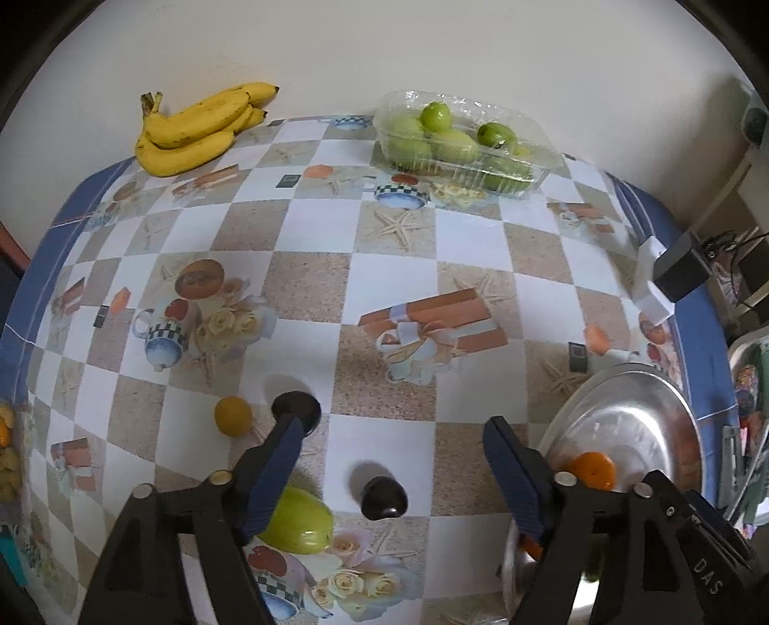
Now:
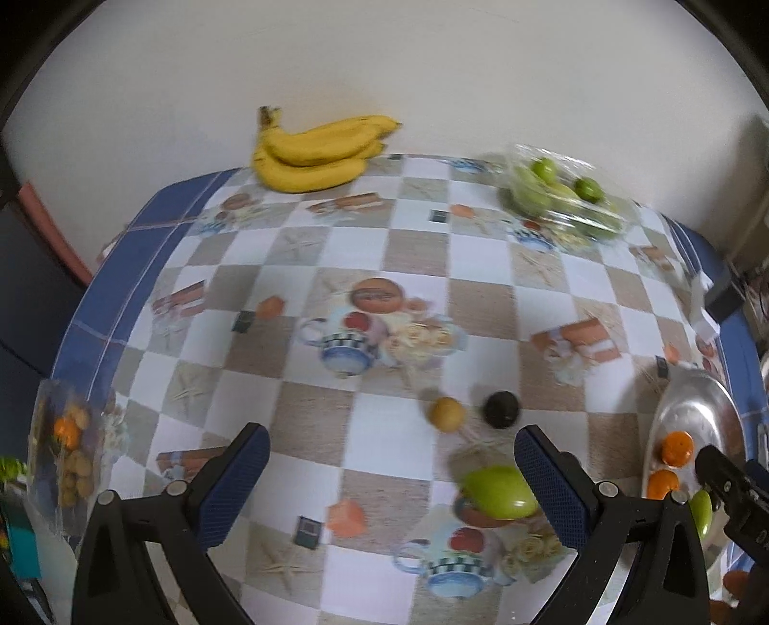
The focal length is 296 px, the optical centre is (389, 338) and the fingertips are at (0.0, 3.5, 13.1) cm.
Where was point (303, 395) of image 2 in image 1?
[131, 389]
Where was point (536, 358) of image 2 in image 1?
[363, 347]
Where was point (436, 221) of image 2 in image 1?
[283, 187]
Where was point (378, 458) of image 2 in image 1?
[178, 456]
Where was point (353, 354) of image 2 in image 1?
[168, 345]
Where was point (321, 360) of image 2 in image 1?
[145, 353]
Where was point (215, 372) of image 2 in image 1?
[81, 367]
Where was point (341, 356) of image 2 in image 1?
[158, 348]
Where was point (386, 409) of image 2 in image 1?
[186, 406]
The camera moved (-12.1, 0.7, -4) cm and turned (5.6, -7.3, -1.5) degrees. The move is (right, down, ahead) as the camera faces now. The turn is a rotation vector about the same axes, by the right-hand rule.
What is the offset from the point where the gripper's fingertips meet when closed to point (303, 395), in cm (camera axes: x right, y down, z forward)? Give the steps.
In image 1: (131, 389)
Lens distortion: too large to triangulate
Estimated depth ≈ 23.2 cm
Right of the camera ≈ -7.0 cm
Down from the camera ≈ 4.7 cm
Offset = (right, down, depth) - fingertips = (-7.0, 4.7, 23.2) - (0.0, 3.5, 13.1) = (-7.0, 1.2, 10.1) cm
If I closed now, would that point be between the fingertips? no
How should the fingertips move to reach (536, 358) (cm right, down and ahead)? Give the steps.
In image 1: (363, 347)
Lens distortion: too large to triangulate
Estimated depth ≈ 23.6 cm
Right of the camera ≈ 12.8 cm
Down from the camera ≈ 1.8 cm
Offset = (right, down, depth) - fingertips = (12.8, 1.8, 23.6) - (0.0, 3.5, 13.1) = (12.8, -1.7, 10.5) cm
If I closed now, would that point be between the fingertips? no
